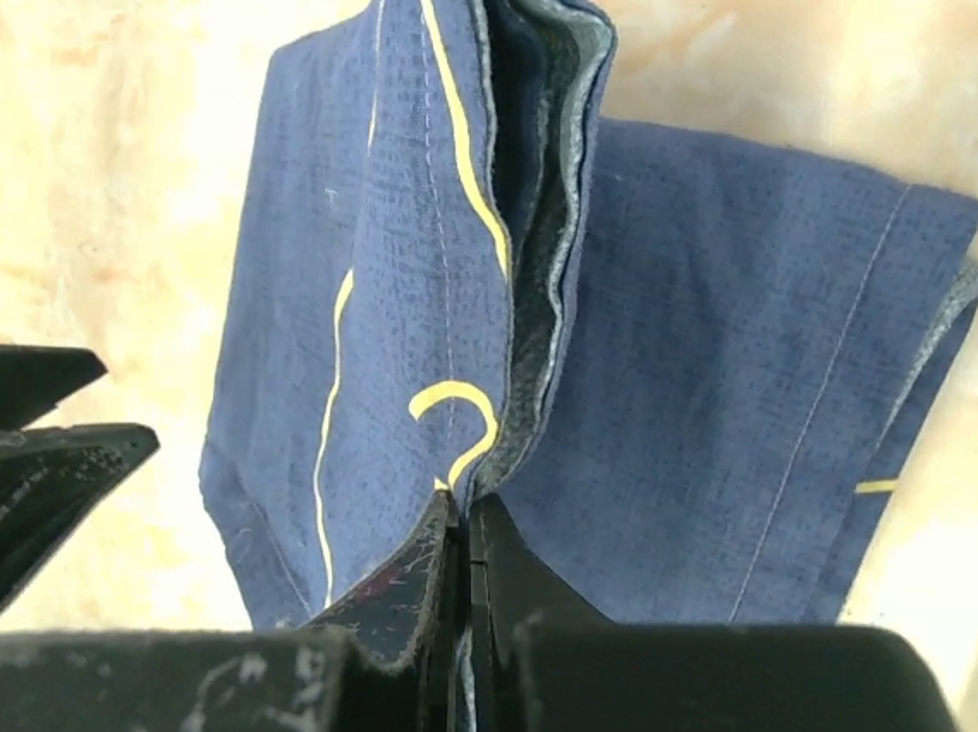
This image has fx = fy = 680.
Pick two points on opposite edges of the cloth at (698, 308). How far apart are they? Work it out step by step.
True size: about 31.6 cm
Edge pixels: (229, 308), (971, 308)
Size in the image = 971 - 229 = 742 px
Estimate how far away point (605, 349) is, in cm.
25.6
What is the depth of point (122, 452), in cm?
22.4
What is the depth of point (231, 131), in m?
0.344
